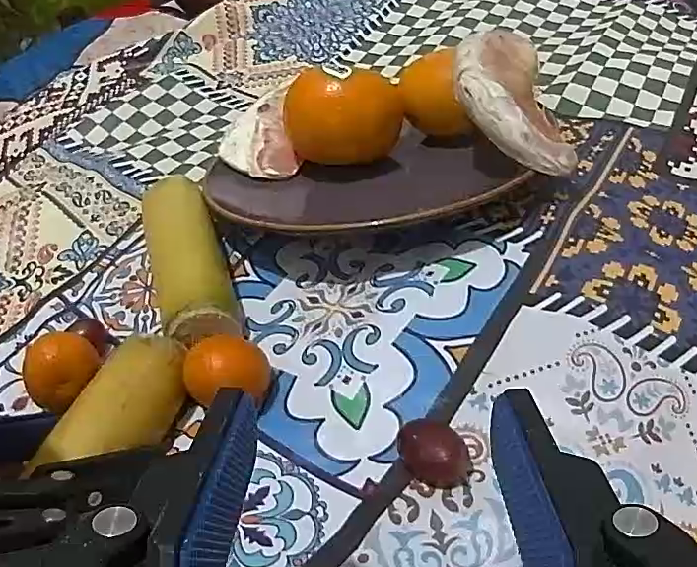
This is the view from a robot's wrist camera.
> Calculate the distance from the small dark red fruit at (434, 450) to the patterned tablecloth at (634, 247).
12.9 centimeters
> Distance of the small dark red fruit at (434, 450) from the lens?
19.7 centimeters
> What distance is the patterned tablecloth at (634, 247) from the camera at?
24.6 centimeters
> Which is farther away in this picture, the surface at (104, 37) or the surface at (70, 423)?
the surface at (104, 37)
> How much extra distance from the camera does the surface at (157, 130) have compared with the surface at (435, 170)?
10.5 centimeters
